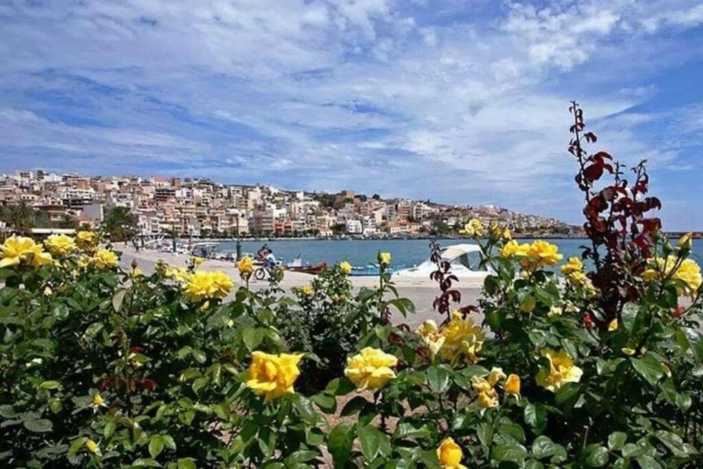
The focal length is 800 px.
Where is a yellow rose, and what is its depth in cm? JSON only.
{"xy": [272, 374], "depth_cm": 123.7}
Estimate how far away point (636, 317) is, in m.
1.262
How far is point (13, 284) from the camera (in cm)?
137.6
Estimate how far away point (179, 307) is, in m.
1.344
